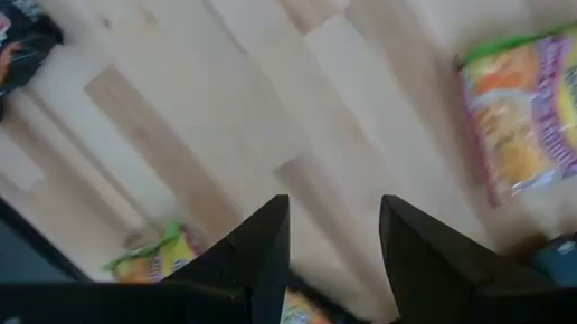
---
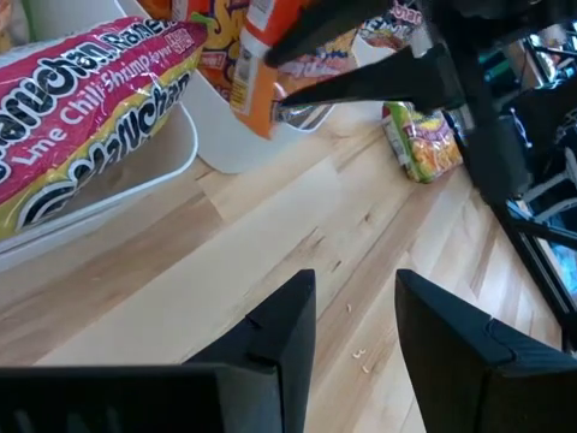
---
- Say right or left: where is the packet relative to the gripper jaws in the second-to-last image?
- Right.
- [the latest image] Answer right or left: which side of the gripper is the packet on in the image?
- Left.
